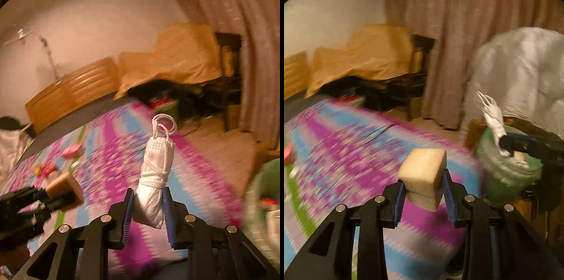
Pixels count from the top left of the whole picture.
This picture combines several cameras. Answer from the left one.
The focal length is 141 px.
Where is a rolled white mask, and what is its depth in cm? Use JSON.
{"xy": [156, 180], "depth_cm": 11.7}
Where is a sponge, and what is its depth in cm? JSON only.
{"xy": [63, 187], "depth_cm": 15.8}
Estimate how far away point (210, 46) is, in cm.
104.6
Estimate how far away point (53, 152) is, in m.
0.793
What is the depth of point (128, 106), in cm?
101.1
